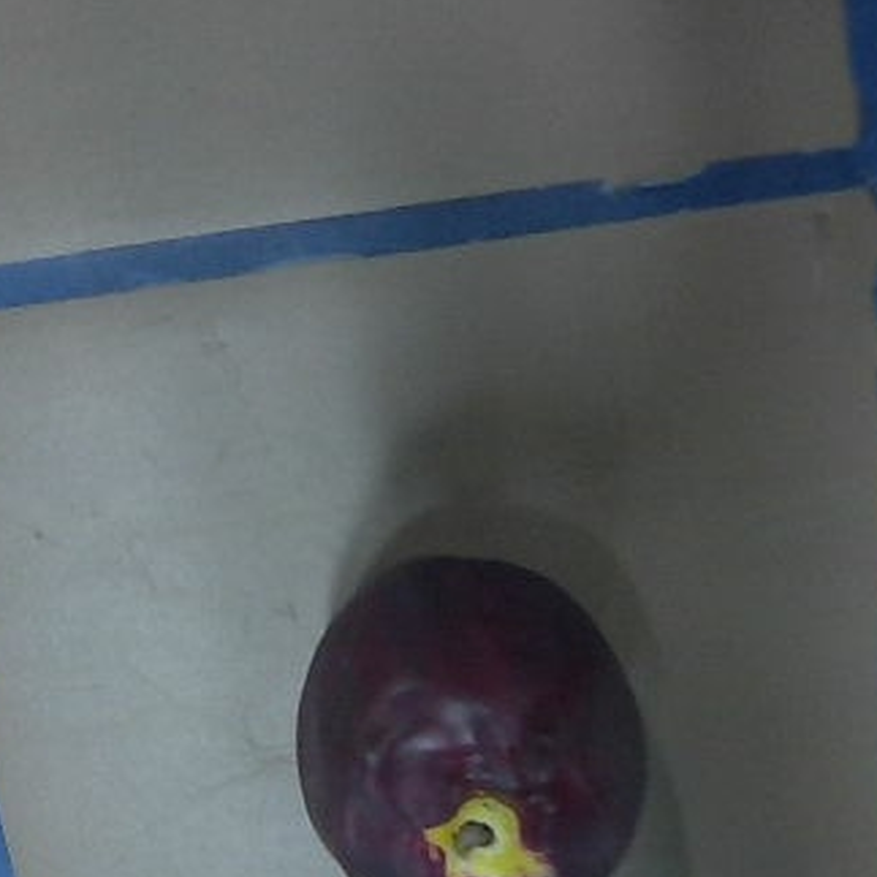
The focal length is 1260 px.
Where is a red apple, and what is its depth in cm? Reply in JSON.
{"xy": [468, 729], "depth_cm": 23.9}
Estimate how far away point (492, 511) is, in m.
0.301
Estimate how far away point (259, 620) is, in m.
0.309
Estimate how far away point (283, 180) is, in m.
0.280
